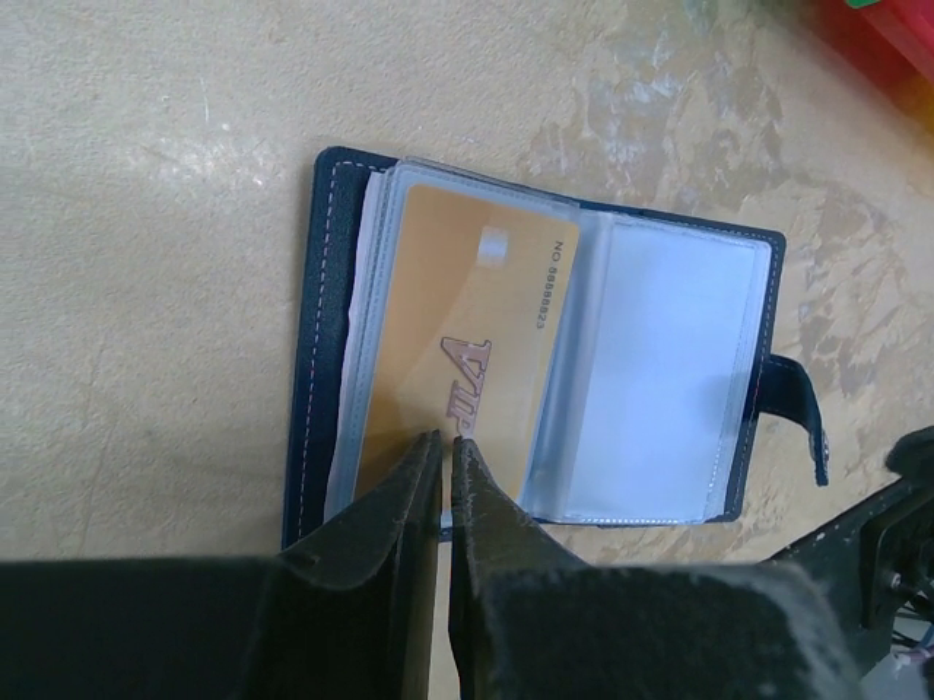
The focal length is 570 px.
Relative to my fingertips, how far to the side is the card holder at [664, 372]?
Right 0.069 m
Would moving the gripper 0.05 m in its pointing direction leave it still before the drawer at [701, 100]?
Not in the image
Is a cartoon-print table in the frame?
No
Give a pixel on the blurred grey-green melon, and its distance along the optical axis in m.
Blurred grey-green melon not visible
